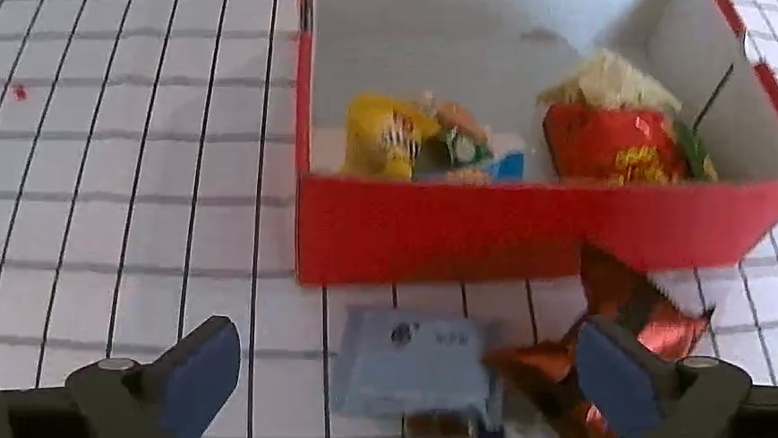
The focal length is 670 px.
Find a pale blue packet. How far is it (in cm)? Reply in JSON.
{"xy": [413, 364], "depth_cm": 32.2}
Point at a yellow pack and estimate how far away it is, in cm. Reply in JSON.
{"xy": [381, 131], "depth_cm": 36.1}
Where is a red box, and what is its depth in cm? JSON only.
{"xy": [507, 229], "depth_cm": 31.7}
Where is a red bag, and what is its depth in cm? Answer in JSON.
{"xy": [623, 144], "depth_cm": 36.9}
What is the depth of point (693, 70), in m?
0.446
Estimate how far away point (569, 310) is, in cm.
37.0
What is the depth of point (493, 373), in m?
0.316
